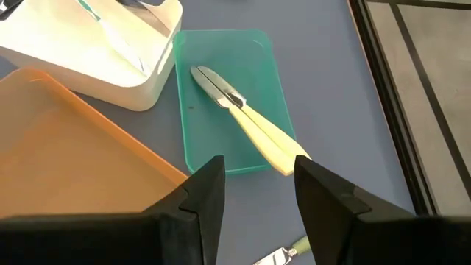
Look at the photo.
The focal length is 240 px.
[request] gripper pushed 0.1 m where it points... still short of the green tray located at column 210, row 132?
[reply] Yes.
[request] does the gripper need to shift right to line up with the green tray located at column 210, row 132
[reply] No.
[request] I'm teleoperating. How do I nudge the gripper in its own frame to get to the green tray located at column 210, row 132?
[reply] Left: 0.044 m, down: 0.064 m and forward: 0.216 m.
